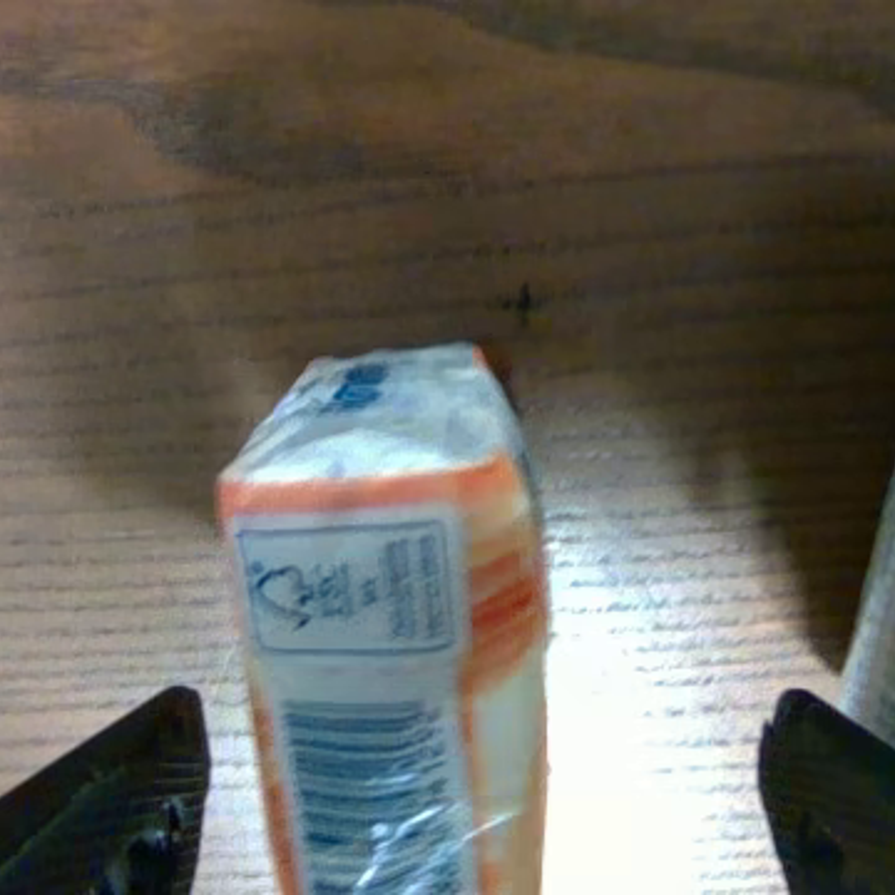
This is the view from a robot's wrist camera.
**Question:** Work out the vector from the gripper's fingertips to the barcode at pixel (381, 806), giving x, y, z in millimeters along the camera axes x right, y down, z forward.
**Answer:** (-8, 0, -20)

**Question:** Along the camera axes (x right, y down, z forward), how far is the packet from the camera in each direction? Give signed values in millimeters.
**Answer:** (-9, 4, 68)

